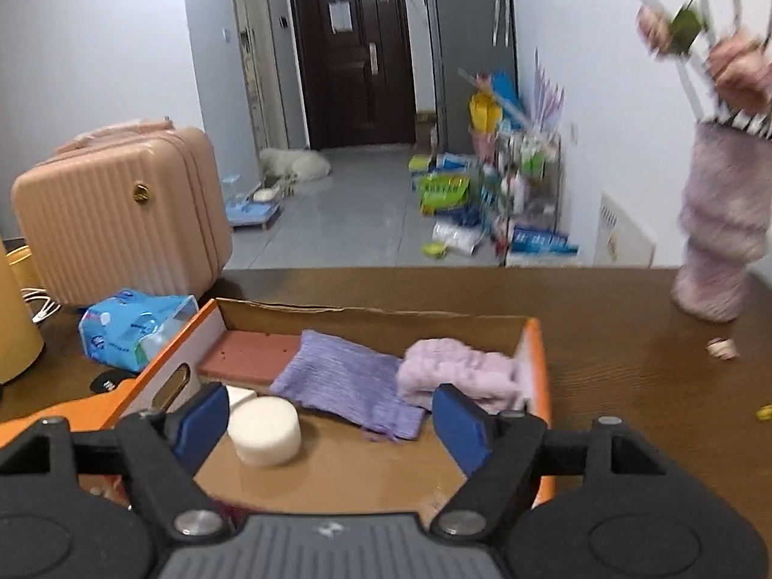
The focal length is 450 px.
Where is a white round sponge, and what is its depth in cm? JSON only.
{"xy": [265, 433], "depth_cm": 35.0}
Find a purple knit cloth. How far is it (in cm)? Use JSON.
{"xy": [347, 385], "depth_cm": 39.3}
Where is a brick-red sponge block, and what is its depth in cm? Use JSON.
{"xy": [250, 354], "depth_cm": 44.7}
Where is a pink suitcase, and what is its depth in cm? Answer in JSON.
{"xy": [120, 207], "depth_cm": 52.1}
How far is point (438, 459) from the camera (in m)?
0.341
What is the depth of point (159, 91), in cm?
256.0
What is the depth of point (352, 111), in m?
4.591
